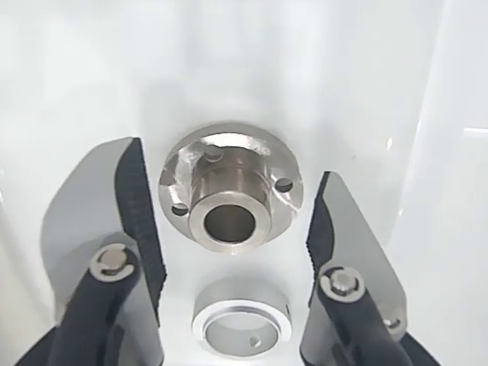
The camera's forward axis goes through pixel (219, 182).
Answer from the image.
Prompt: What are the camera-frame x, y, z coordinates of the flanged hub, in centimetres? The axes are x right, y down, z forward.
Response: [0.1, 0.5, 13.9]

